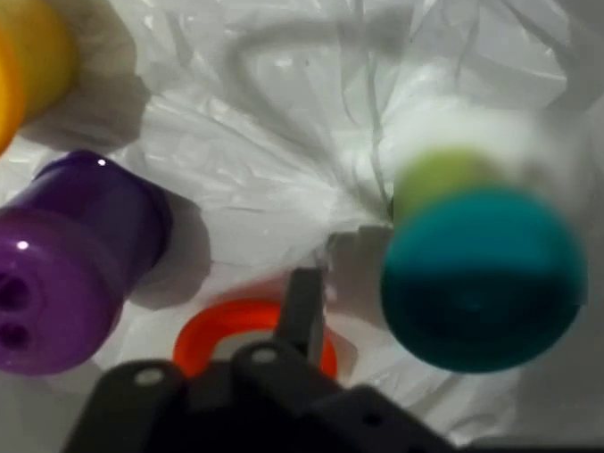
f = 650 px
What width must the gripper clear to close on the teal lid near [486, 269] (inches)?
2.0 inches
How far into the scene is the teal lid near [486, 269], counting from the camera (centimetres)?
15.8 centimetres
